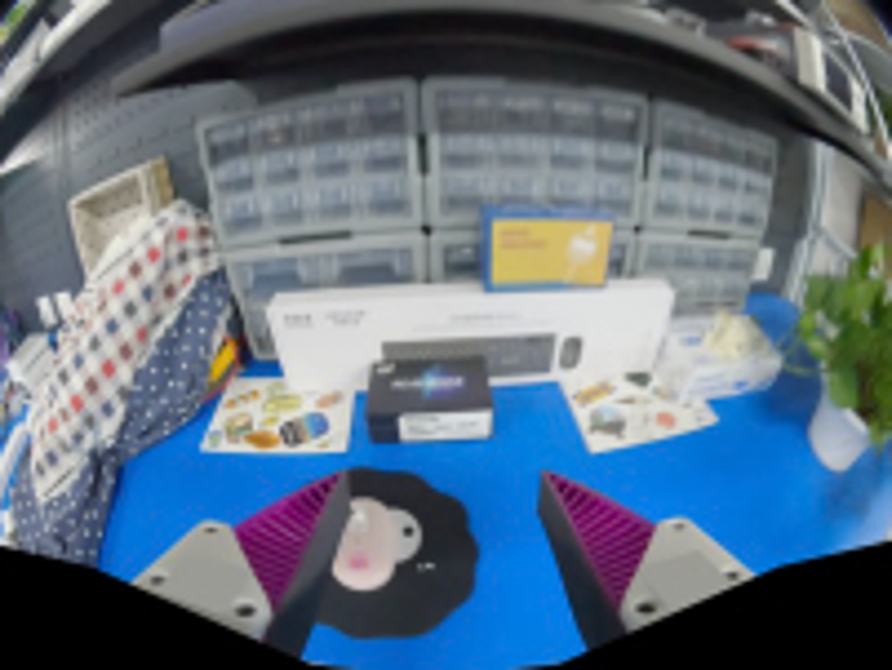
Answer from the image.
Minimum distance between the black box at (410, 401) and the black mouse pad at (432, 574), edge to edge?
3.8 centimeters.
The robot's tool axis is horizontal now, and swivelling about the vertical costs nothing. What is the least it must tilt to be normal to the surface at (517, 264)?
1 degree.
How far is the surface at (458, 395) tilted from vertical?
87 degrees.
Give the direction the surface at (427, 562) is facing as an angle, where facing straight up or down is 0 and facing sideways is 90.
1 degree.
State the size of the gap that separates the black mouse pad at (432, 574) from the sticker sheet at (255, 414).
4.3 centimeters.
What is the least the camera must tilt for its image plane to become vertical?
34 degrees.
